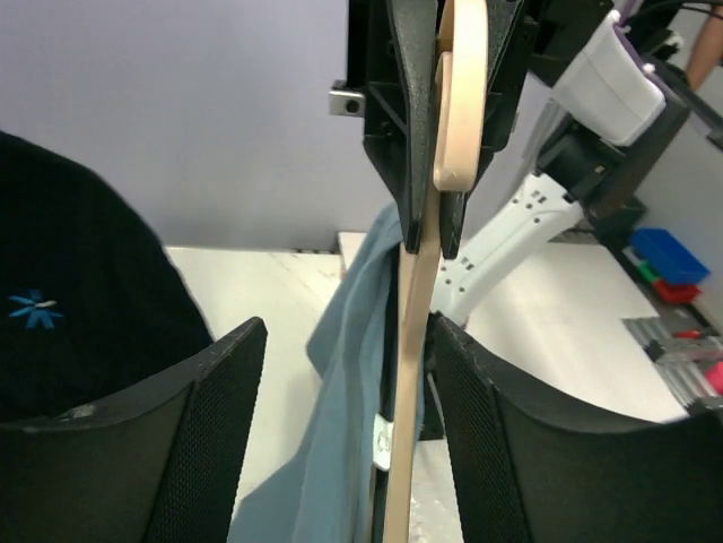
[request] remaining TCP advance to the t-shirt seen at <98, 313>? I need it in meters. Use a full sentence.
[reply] Along the gripper's pointing direction, the t-shirt seen at <98, 313> lies ahead of the fingertips by 0.189 m.
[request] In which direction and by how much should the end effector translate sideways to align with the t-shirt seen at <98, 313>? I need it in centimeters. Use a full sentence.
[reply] The lateral shift required before the jaws line up with the t-shirt seen at <98, 313> is 26.7 cm left.
